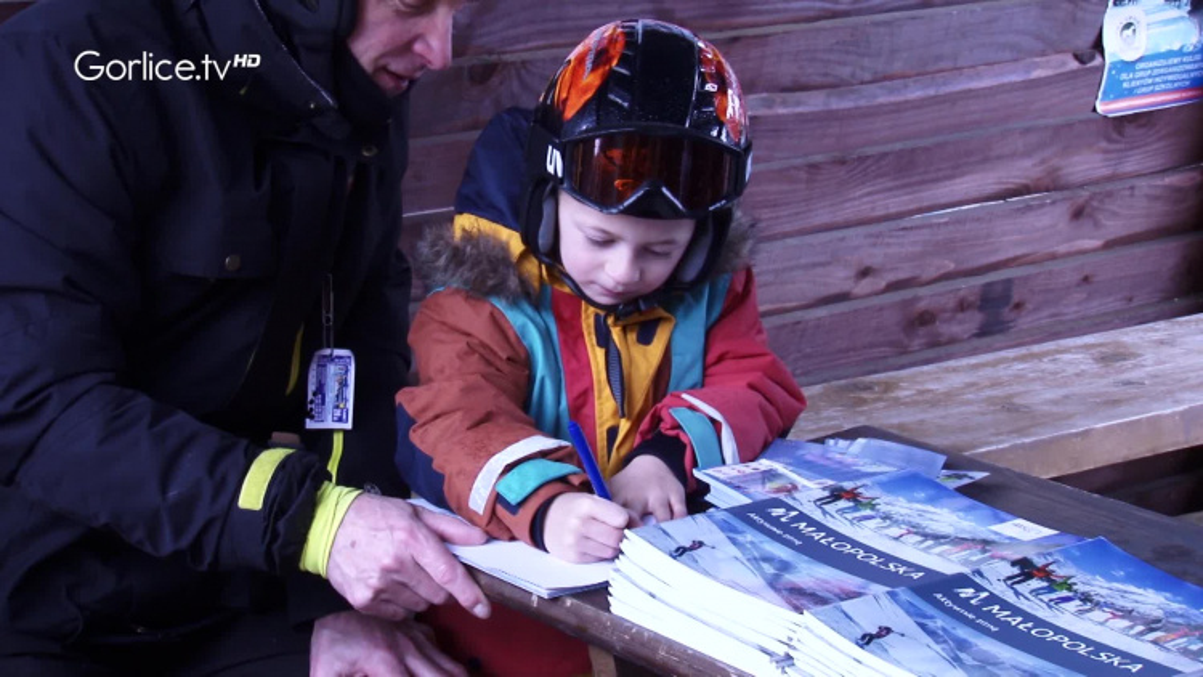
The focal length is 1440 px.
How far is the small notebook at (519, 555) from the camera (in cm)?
174.7
